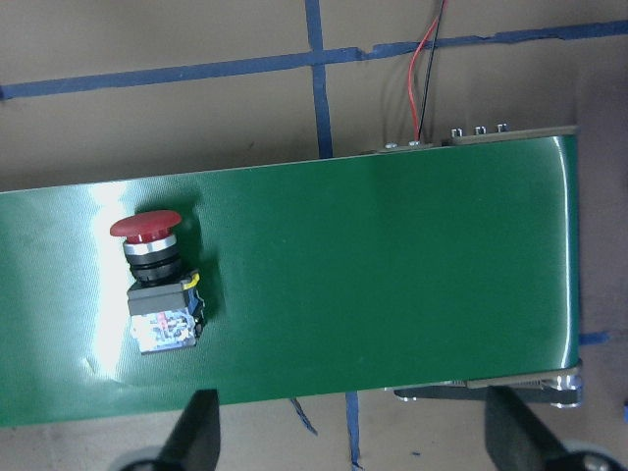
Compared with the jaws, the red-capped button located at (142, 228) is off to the left.
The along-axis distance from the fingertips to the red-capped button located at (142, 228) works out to 0.10 m.
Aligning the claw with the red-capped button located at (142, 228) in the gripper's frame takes 0.11 m to the left and 0.05 m up.
